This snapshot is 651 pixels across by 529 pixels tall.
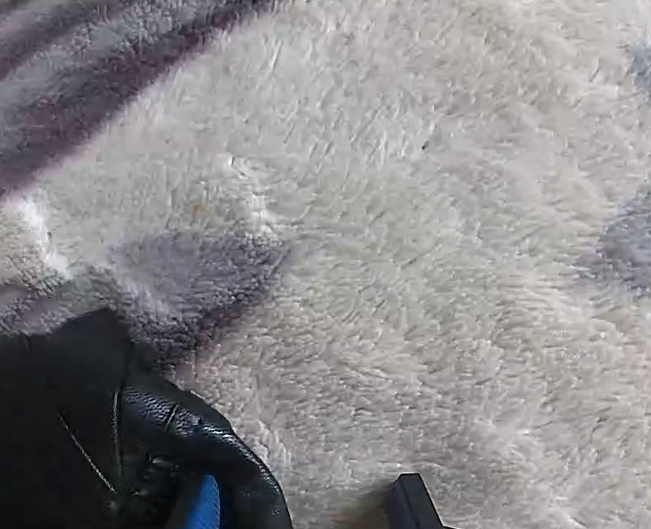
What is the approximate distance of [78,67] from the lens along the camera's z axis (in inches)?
6.29

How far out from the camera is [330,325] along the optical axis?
131 mm

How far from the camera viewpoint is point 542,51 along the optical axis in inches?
5.20

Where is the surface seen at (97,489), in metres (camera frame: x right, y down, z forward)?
(-0.057, 0.054, 0.109)

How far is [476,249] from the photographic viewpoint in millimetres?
128

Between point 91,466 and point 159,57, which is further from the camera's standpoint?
point 159,57

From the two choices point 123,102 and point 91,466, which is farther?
point 123,102

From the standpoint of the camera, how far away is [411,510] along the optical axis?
0.332 feet

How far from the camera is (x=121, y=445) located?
0.376ft

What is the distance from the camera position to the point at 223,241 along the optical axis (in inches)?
5.50

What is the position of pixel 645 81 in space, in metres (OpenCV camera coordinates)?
(0.095, -0.060, 0.126)

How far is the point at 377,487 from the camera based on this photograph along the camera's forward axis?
0.401 ft

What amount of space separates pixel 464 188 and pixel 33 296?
5.35 inches

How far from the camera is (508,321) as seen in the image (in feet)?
0.405

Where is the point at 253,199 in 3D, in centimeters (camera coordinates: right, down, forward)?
(-2.0, -1.8, 14.0)

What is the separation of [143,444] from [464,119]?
0.120 meters

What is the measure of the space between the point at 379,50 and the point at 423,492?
0.393ft

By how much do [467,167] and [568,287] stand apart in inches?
1.60

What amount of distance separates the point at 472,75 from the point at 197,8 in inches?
3.59

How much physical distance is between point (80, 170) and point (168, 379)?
75 mm
